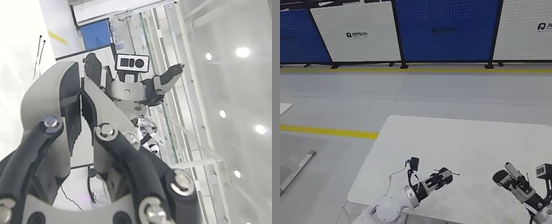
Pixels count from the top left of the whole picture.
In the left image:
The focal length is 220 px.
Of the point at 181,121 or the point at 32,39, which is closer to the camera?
the point at 32,39

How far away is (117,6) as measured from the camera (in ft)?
13.373

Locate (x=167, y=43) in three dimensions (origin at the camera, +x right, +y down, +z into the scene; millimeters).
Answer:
(821, -1808, 5559)

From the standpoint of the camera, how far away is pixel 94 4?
403.8cm

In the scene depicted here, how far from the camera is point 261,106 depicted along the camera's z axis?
4.596m

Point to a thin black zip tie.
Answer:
(39, 45)

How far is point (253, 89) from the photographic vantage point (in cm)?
458.1

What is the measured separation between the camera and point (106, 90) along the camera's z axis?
313mm

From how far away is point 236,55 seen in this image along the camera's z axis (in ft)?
15.125

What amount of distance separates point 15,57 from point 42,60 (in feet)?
0.497

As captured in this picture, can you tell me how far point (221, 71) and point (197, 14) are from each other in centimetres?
145.9

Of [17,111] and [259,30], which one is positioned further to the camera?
[259,30]

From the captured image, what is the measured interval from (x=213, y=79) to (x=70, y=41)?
11.437 feet

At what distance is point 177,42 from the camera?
5511 millimetres

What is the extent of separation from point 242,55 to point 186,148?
105.15 inches

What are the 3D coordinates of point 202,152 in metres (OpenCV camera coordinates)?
(1.557, 0.952, 6.012)

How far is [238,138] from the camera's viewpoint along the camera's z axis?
5313 millimetres

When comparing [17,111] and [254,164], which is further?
[254,164]
